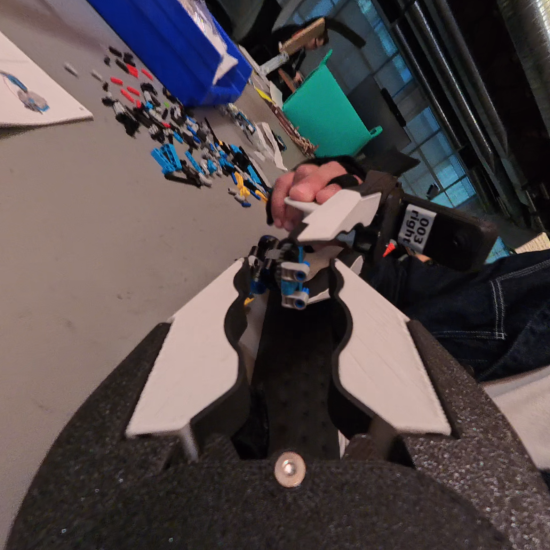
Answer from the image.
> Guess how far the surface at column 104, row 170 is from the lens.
272 millimeters
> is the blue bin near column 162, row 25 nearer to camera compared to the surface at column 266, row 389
no
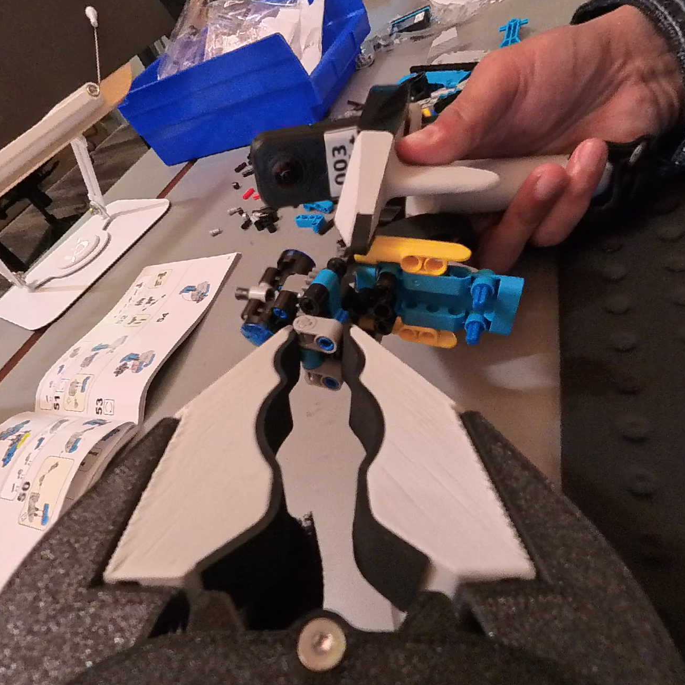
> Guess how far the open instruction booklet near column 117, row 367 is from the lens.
323 millimeters
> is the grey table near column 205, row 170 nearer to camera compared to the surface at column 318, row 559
no
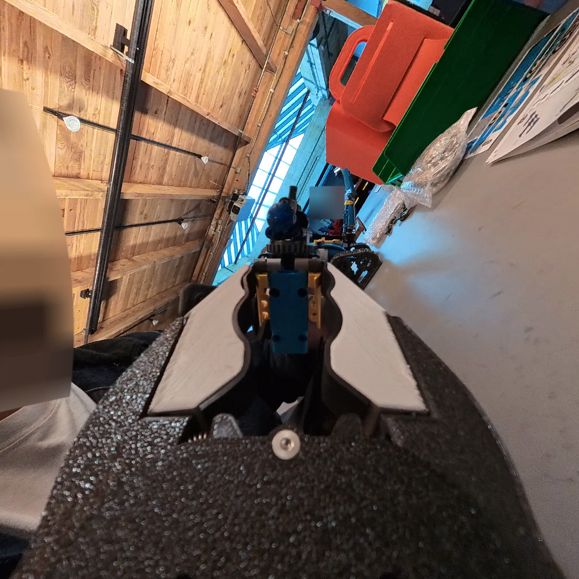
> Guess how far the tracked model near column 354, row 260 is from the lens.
481 millimeters
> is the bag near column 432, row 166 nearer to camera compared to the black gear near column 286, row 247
no
